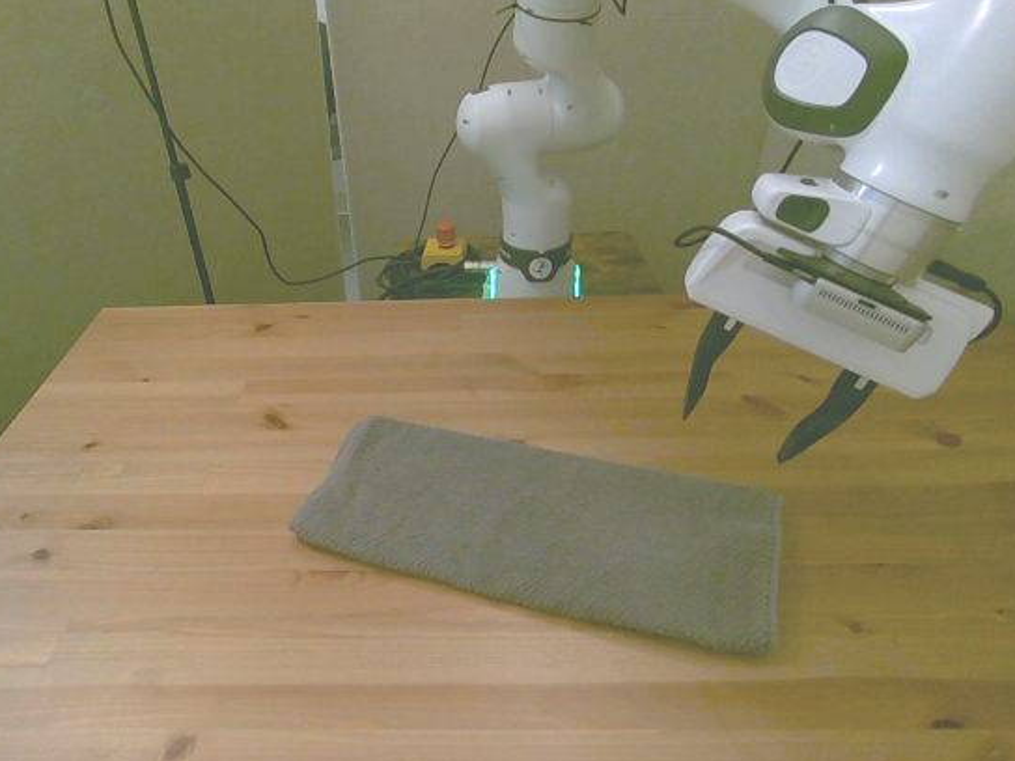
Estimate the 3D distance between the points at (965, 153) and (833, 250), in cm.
9.5
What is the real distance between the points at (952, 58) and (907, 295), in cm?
15.6
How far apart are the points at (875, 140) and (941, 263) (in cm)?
10.4
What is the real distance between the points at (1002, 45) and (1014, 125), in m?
0.048
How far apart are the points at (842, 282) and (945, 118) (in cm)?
12.3
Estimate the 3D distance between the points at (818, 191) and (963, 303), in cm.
13.0
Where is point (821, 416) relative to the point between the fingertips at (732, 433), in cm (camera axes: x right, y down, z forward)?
5.4, -1.7, -3.9
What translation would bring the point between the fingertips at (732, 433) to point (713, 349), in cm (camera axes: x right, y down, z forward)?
-2.9, -7.0, -3.4
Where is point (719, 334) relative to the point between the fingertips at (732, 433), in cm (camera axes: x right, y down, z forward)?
-2.7, -8.1, -4.0
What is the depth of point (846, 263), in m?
0.513
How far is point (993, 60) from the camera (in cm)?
43.5
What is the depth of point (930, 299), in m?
0.515
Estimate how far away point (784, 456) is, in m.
0.598
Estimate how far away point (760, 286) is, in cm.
54.6
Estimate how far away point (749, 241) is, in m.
0.534
